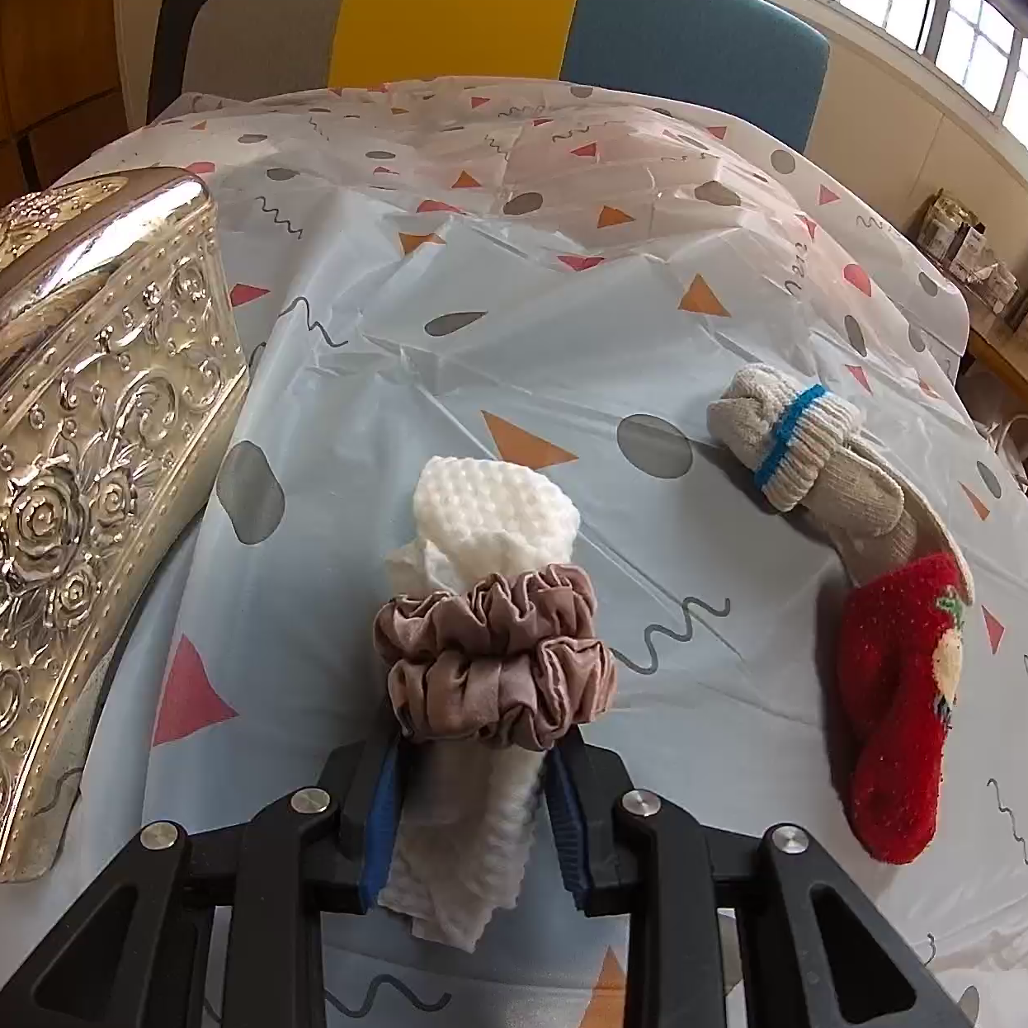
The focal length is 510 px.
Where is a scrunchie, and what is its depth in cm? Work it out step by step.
Position in the image: (501, 662)
Edges: (389, 694), (601, 641)
Size in the image = √((601 − 389)² + (694 − 641)²) = 219 px
Real size ≈ 4.4 cm
Distance from the camera = focal length × real size / size in the image = 510 × 4.4 / 219 = 10.2 cm
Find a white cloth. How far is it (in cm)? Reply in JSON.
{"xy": [487, 517], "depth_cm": 11.9}
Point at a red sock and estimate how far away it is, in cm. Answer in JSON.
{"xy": [899, 640], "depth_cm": 11.2}
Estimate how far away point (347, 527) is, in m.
0.150
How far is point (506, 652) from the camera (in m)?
0.099
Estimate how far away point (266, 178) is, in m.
0.313
